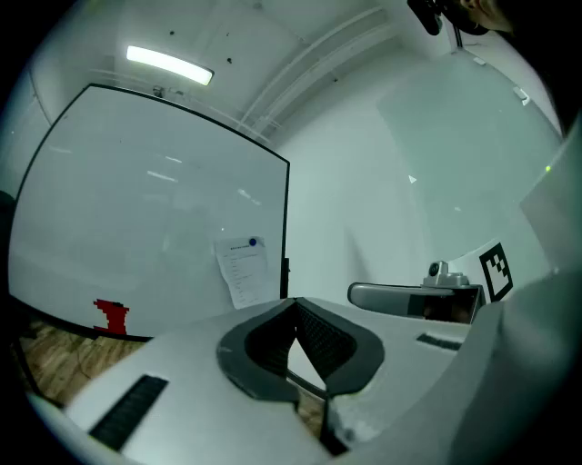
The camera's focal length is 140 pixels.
How far into the scene is the spot at pixel [320, 153], counting from the camera?
1.285 meters.
Give the depth of the spot at pixel [329, 198] relative to the camera.
1.087 meters.
Camera-to-spot at pixel [405, 206] range?
0.683 meters.
Where along the depth axis is the spot at pixel [384, 253], counting from the camera?
0.721 meters.
Is it the case that the spot at pixel [332, 110] lies farther from the camera than the spot at pixel [288, 106]?
No.
